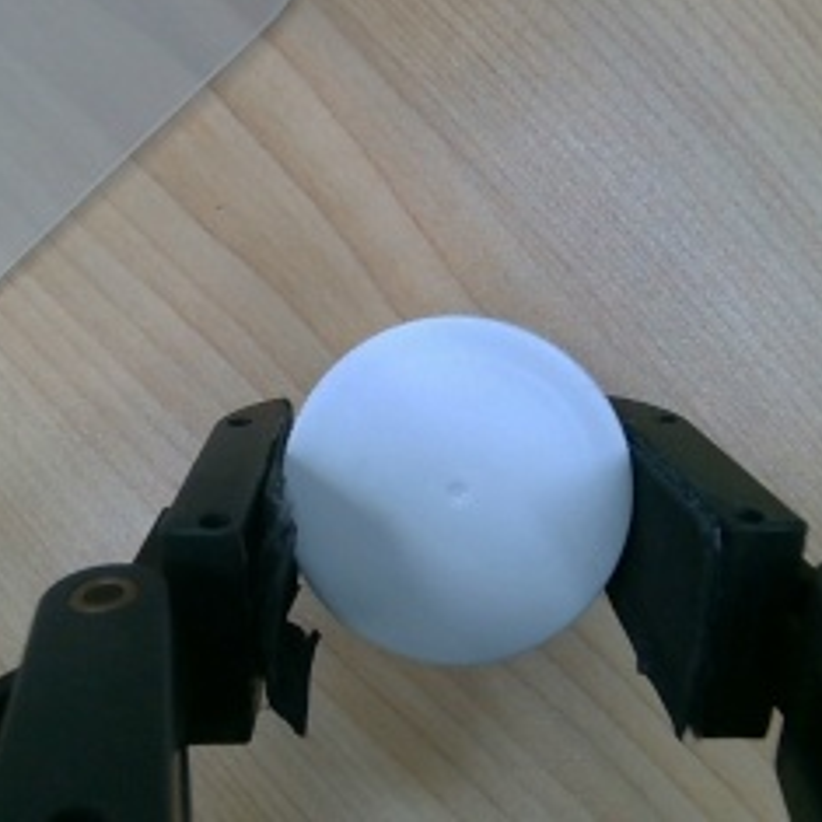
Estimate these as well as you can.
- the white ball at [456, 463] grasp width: 3.9cm.
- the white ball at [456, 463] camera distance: 8.4cm.
